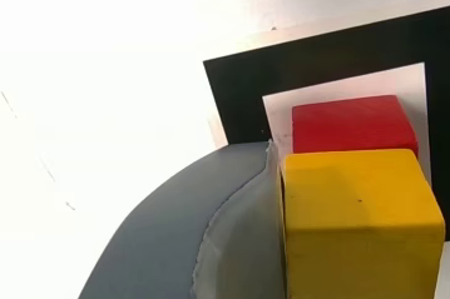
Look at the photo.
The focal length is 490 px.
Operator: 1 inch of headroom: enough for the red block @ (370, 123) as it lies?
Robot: Nope.
